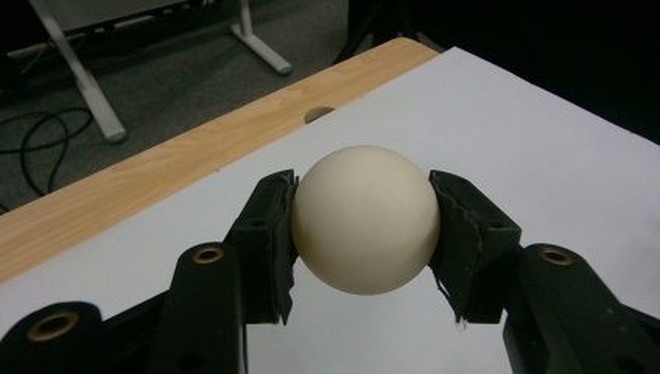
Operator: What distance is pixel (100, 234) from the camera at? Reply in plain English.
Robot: Around 0.29 metres.
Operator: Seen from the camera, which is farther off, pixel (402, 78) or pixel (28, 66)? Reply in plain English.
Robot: My answer is pixel (28, 66).
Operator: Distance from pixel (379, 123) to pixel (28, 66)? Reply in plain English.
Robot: I get 1.75 metres.
